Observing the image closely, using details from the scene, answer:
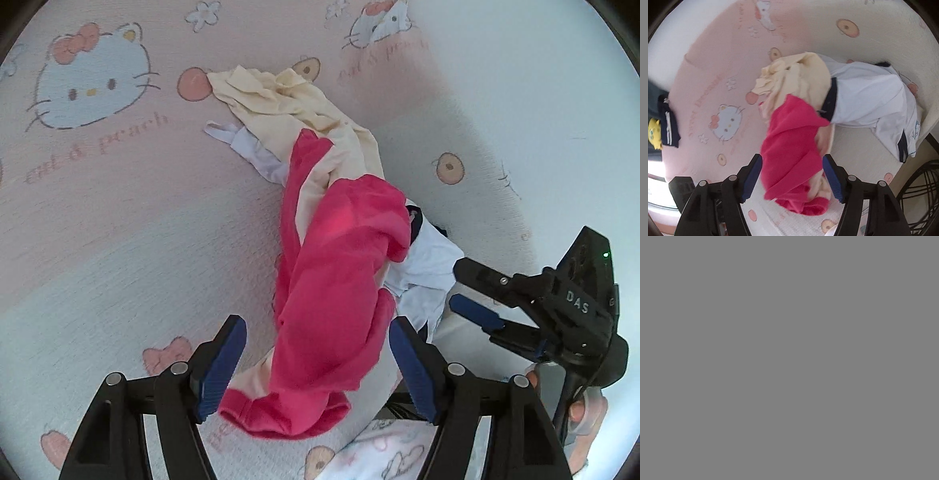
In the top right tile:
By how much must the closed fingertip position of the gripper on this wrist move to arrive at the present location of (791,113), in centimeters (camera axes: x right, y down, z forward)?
(-0.5, -5.7, 6.7)

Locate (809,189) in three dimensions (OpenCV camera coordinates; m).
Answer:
(0.033, 0.133, 0.204)

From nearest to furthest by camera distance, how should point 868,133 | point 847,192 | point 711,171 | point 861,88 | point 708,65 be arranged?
point 847,192, point 861,88, point 868,133, point 708,65, point 711,171

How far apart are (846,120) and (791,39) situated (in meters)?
0.39

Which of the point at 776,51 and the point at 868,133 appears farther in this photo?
the point at 776,51

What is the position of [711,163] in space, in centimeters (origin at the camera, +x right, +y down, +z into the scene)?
(-40.3, 18.9, 42.2)

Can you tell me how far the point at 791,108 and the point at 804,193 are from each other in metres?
0.17

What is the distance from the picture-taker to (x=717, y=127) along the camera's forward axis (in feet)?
1.33

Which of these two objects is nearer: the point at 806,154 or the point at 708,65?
the point at 806,154

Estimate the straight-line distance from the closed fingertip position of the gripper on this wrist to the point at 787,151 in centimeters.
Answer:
7.1

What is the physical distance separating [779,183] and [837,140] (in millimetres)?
181

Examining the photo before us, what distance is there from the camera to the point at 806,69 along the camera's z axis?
0.28m

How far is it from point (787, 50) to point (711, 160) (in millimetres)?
610

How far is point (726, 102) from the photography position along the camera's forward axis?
1.325ft

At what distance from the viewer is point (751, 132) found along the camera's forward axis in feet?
1.38

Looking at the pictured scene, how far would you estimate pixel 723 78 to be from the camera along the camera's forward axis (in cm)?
36.7

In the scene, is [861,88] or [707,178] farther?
[707,178]

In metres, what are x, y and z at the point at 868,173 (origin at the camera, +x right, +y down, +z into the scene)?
(0.175, 0.112, 0.201)

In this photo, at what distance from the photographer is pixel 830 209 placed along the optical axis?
0.653 feet

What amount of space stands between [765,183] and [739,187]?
0.14 metres

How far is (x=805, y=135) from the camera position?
0.683 feet

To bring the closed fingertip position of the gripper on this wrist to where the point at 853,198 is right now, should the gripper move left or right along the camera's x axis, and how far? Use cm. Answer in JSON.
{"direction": "right", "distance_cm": 3.7}

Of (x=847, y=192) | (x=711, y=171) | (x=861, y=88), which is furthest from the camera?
(x=711, y=171)

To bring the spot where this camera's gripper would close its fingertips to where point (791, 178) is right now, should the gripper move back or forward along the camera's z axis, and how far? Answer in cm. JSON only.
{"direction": "forward", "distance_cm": 5.7}

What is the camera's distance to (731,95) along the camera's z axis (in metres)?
0.41

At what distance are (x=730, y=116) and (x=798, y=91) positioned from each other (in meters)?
0.32

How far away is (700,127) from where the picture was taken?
369mm
